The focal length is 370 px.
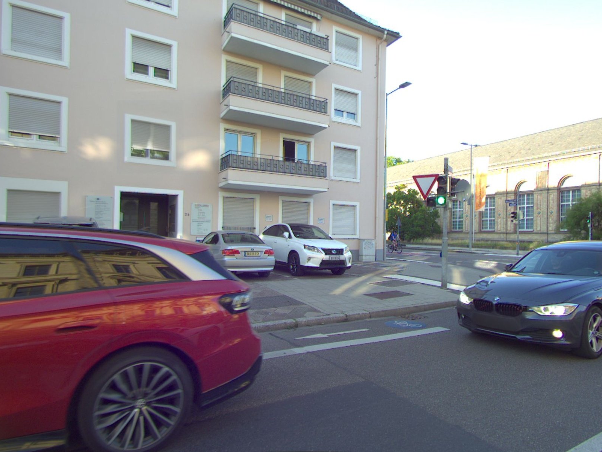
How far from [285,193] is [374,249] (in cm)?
563

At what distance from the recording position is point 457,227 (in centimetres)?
5197

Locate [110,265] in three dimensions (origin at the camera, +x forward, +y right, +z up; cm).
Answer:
(280, -143, -28)

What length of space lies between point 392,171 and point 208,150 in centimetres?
5931

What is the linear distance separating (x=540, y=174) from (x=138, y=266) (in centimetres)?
4830

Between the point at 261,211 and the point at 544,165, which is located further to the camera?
the point at 544,165

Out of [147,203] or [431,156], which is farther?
[431,156]

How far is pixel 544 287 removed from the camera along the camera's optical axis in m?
5.00

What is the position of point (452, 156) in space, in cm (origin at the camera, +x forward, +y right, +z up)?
(5834, 2396, 1050)

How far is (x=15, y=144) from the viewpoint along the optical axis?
38.5ft

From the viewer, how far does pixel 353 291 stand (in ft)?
29.5

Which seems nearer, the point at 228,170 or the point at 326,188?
the point at 228,170

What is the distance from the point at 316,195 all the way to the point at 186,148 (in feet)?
19.9

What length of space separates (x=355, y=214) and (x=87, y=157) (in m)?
11.5

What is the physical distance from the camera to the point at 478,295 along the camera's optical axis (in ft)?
18.6

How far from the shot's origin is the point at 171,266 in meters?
3.21

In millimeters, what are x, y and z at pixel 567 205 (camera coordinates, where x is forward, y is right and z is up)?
(34131, 24904, 1816)

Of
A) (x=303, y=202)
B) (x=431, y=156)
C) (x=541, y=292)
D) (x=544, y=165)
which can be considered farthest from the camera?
(x=431, y=156)

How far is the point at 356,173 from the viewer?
60.1 feet

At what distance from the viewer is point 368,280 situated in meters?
10.9

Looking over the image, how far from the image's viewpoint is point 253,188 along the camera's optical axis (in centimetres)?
1564

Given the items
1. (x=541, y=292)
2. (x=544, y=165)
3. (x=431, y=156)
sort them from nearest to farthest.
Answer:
(x=541, y=292)
(x=544, y=165)
(x=431, y=156)

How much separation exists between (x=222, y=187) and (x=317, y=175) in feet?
13.1
